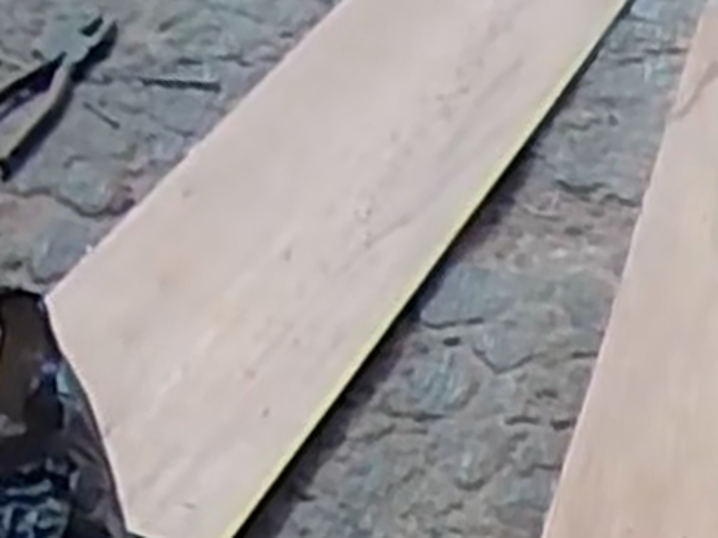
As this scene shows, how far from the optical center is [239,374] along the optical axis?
33.74 inches

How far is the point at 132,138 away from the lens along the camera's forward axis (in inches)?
42.08

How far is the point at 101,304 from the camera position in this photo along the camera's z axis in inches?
36.97

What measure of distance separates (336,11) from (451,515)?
51.8cm

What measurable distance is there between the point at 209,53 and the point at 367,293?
32.5 cm

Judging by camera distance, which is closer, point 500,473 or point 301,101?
point 500,473

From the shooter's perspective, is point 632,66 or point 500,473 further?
point 632,66

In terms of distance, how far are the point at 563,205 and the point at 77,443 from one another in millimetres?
376

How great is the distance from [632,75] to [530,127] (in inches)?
3.79

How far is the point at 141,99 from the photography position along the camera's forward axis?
1.10 metres

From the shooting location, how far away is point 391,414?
0.84 m

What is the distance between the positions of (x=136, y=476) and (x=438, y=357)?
19.2 centimetres

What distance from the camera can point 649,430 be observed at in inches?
25.75

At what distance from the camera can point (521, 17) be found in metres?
1.12

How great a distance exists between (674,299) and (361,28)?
48.9 cm

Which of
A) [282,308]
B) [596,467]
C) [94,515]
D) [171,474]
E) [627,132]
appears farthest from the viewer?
[627,132]

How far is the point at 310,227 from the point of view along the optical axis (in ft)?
3.13

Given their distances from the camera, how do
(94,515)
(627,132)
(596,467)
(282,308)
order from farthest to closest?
(627,132), (282,308), (94,515), (596,467)

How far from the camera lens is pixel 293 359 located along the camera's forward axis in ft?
2.83

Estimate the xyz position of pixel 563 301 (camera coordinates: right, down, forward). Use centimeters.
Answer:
(13.0, 2.1, 89.2)

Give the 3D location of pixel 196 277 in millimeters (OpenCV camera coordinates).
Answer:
(-106, 5, 948)

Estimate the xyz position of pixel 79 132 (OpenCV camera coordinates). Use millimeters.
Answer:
(-207, -102, 1078)

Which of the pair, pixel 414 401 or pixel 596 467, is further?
pixel 414 401
